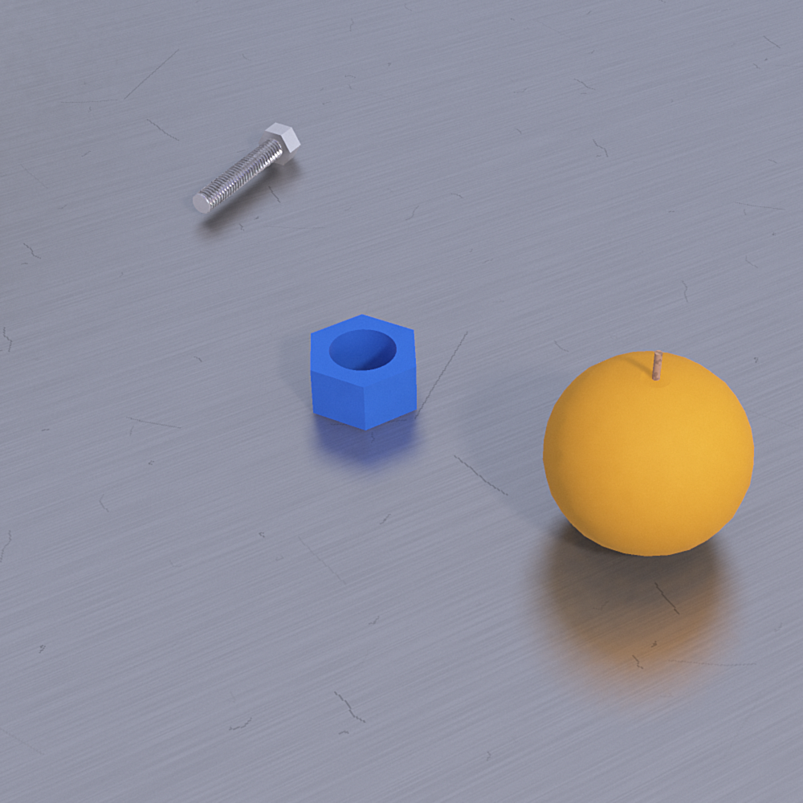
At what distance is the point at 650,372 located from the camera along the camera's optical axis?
481mm

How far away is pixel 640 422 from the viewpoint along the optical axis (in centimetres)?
46.9

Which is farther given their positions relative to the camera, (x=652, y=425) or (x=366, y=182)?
(x=366, y=182)

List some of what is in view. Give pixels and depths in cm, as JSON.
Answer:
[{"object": "bolt", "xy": [267, 152], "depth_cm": 69.3}]

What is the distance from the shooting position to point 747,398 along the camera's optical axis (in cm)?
56.9

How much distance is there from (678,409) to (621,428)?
0.061 feet

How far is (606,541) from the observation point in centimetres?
48.7

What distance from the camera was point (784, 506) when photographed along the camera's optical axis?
1.718 feet

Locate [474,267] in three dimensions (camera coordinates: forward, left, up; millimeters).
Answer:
(638, -31, 56)

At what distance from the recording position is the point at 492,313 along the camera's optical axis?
2.010 ft

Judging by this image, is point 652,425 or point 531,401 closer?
point 652,425

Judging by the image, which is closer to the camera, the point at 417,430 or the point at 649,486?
the point at 649,486

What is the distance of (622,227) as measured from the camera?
660 mm

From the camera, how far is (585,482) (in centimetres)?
47.6

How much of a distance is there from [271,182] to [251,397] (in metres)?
0.15

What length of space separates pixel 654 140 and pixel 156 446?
298 mm

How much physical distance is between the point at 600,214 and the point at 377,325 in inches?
5.69

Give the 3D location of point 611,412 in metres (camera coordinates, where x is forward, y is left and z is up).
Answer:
(0.473, -0.065, -0.003)
